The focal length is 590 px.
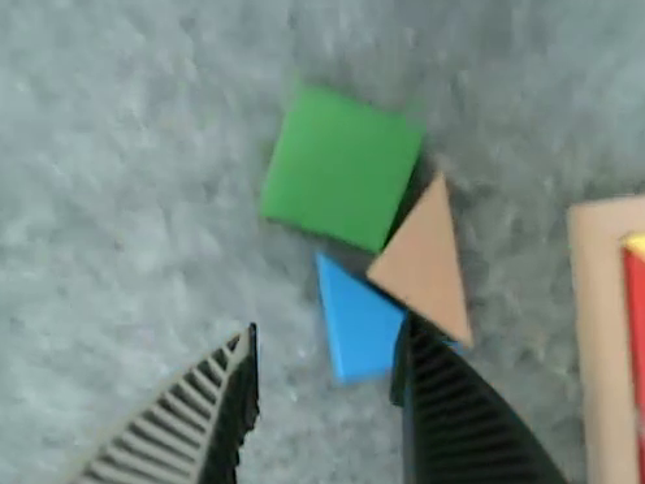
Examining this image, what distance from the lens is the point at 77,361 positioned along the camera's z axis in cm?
15.7

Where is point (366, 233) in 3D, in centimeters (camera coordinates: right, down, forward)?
(1.1, -0.2, 15.3)

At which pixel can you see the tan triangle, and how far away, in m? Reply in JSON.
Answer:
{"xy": [427, 264], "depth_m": 0.153}

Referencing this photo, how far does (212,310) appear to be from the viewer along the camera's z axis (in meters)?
0.158

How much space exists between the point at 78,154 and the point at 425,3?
10.0 cm

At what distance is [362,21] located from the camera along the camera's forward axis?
159 millimetres

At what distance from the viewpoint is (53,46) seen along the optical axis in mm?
153

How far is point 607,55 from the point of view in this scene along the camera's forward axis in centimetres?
16.4

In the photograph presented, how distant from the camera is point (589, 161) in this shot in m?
0.164

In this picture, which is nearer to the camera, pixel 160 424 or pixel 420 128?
pixel 160 424

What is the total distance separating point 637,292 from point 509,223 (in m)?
0.037

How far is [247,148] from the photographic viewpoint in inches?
6.19

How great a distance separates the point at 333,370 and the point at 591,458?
2.94 inches

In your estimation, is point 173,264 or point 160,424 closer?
point 160,424

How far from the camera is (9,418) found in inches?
6.18

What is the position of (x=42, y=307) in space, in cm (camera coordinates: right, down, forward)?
(-7.4, 1.7, 15.6)
